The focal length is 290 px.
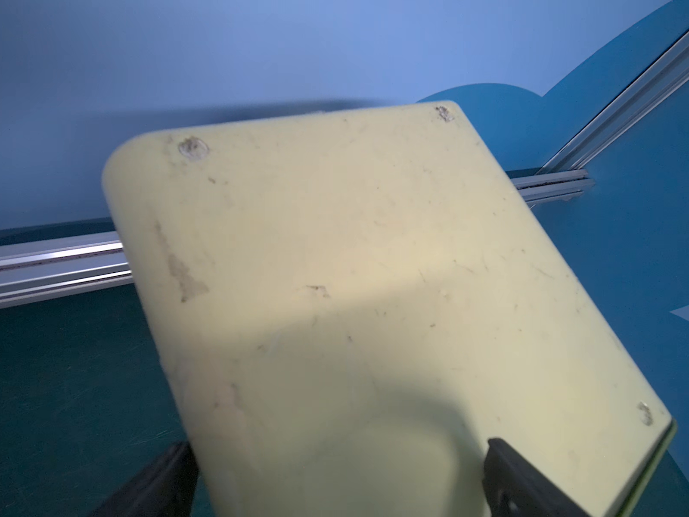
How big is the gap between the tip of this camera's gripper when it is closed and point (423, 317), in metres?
0.05

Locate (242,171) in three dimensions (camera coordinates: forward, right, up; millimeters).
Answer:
(110, -39, 31)

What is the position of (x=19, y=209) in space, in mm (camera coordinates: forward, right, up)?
(229, -259, 37)

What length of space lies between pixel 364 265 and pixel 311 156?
0.05 metres

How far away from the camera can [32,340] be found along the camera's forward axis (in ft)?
0.85

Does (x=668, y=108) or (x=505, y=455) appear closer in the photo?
(x=505, y=455)

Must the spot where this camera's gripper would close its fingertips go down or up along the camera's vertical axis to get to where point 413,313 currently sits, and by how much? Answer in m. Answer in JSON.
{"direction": "up", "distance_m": 0.033}

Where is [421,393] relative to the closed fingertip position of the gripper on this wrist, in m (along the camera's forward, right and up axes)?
(0.004, 0.027, 0.010)

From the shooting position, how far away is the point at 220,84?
0.695 ft

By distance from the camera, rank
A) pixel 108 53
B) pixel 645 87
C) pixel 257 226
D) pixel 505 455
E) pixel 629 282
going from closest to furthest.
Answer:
1. pixel 505 455
2. pixel 257 226
3. pixel 108 53
4. pixel 645 87
5. pixel 629 282

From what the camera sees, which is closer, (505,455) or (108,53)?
(505,455)

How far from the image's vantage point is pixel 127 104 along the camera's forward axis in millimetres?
199

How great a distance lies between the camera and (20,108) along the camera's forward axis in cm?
17.9

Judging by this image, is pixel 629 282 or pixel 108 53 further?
pixel 629 282

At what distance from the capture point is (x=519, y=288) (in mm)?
134

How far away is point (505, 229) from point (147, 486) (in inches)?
6.47

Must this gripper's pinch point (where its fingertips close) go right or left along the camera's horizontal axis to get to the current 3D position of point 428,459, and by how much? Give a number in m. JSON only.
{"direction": "right", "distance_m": 0.027}

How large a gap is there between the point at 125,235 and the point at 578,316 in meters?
0.20

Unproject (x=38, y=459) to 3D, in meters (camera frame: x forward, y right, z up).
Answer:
(0.226, -0.248, -0.152)

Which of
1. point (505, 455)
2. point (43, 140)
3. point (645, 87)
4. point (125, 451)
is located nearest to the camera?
point (505, 455)

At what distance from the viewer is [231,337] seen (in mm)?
86

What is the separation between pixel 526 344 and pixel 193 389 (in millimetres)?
128

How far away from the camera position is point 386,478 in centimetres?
8.4

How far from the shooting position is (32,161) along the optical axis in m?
0.20

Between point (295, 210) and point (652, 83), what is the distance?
565 mm

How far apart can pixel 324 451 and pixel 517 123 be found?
44.1 cm

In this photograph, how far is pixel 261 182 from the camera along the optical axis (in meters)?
0.11
